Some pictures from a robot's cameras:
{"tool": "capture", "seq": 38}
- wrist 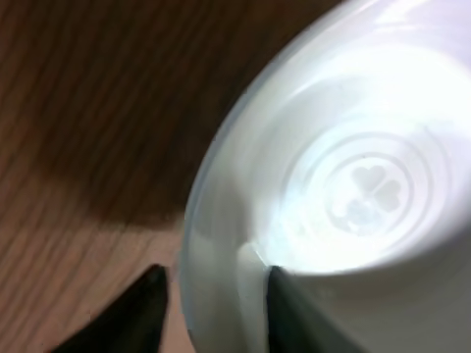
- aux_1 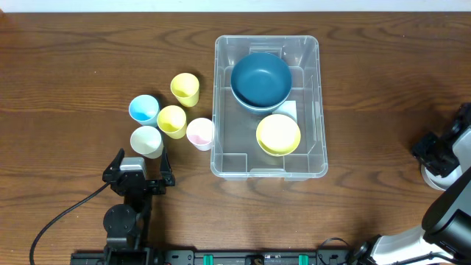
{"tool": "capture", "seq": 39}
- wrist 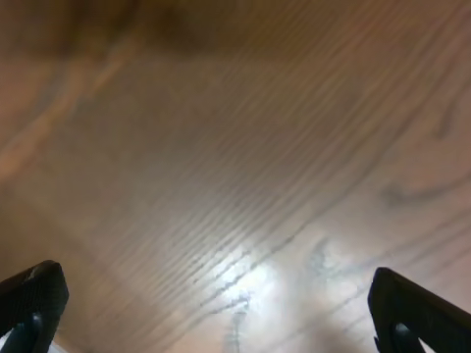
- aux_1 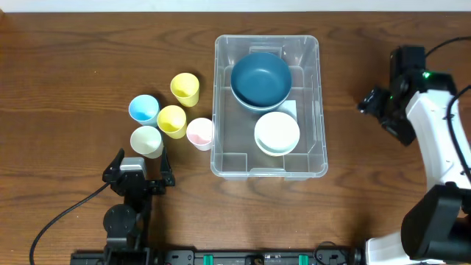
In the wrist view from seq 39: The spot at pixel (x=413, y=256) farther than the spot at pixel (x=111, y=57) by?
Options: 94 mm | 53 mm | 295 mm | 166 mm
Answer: 53 mm
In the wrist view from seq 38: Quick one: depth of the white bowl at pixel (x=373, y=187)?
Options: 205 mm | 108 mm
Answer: 108 mm
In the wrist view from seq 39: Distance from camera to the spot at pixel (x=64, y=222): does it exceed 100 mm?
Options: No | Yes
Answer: Yes
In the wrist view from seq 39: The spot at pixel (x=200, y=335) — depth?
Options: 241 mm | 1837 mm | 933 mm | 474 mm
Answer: 241 mm
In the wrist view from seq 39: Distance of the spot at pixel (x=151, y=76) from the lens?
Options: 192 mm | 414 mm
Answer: 192 mm
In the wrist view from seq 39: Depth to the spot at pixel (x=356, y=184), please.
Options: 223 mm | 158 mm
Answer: 223 mm
